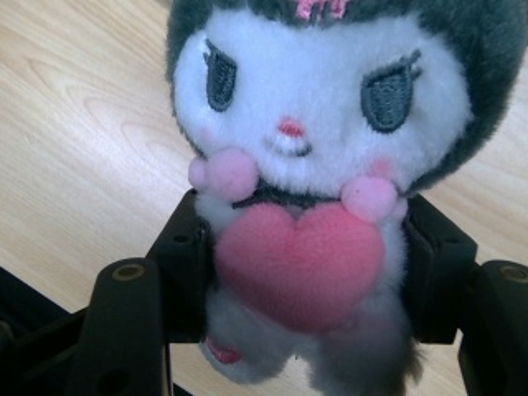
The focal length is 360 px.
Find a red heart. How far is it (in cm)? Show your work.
Location: (297, 268)
Edge pixels: (237, 219), (362, 297)
Span in the image = sqrt((362 - 237)^2 + (297 - 219)^2) = 147 px
Physical span ≈ 3.1 cm
Distance = focal length * physical span / span in the image = 360 * 3.1 / 147 = 7.6 cm
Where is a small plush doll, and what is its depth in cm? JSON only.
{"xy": [339, 94], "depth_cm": 6.6}
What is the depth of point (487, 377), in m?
0.063
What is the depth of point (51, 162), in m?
0.246
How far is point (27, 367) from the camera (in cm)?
6.1
